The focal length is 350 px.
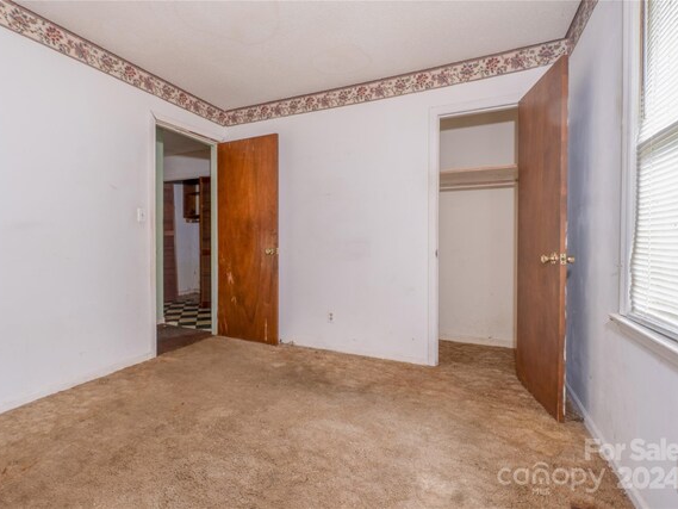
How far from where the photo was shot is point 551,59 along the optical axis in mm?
2558

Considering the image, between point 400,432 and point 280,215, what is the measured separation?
2.33 m

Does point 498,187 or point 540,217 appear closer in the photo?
point 540,217

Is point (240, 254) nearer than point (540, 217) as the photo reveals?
No

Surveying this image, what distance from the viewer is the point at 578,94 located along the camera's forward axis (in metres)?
2.13

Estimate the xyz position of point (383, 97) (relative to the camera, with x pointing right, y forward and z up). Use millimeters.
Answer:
(380, 3052, 1378)

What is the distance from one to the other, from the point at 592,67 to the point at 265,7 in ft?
6.15

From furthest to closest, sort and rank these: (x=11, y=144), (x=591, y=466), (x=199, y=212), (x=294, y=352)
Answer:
(x=199, y=212) > (x=294, y=352) > (x=11, y=144) > (x=591, y=466)

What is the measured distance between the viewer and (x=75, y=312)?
7.76 ft

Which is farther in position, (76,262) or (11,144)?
(76,262)

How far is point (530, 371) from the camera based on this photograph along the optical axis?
7.64ft

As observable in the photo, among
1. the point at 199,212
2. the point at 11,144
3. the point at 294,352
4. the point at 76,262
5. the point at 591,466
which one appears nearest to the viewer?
the point at 591,466

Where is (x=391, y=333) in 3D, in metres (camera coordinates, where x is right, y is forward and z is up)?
(0.46, 3.07, -0.69)

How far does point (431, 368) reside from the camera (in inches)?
111

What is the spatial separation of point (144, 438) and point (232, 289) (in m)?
1.92

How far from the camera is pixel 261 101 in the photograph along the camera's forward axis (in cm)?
350

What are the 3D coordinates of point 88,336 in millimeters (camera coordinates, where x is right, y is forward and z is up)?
(-1823, 2452, -598)

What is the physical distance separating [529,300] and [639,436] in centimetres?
109

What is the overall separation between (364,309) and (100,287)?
6.98 feet

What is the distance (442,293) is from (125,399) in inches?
117

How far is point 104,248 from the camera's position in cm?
255

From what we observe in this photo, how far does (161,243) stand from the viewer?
421 centimetres

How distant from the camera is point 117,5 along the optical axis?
6.66ft
